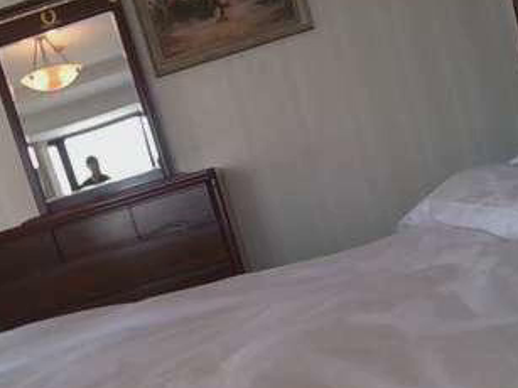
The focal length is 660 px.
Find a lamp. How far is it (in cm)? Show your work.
Position in the image: (48, 75)
Endpoints: (32, 60), (77, 76)
Span in the image = √((77 − 32)² + (76 − 60)²) = 48 px
True span ≈ 22.5 cm
Distance from the camera = focal length × true span ÷ span in the image = 660 × 22.5 ÷ 48 = 309.4 cm
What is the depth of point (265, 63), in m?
3.18
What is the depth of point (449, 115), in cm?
319.6
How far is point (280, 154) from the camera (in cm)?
325.0
